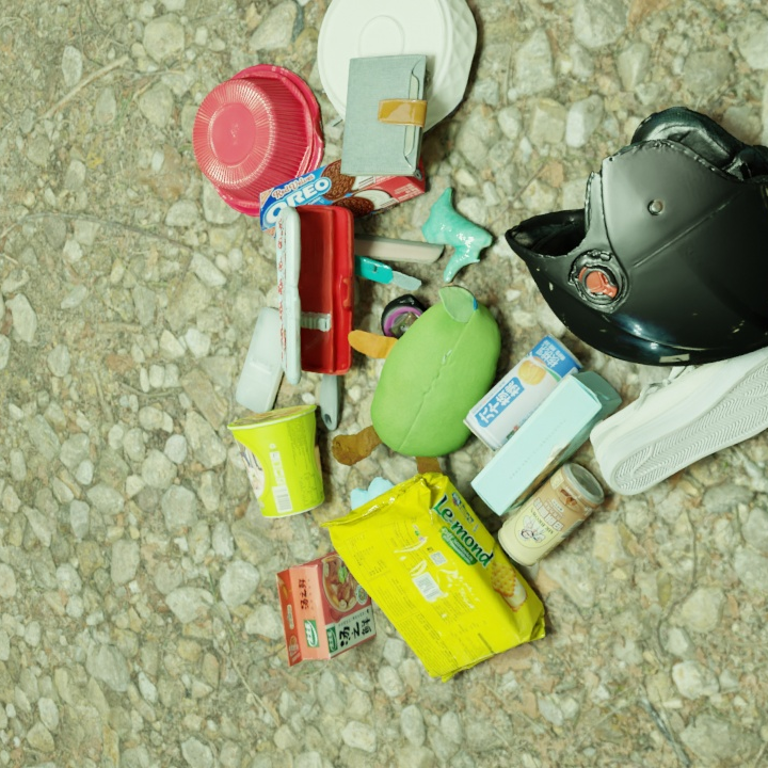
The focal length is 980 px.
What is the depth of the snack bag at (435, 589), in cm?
109.0
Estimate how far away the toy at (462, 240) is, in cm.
112.0
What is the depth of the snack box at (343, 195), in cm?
116.9
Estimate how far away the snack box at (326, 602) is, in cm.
117.6
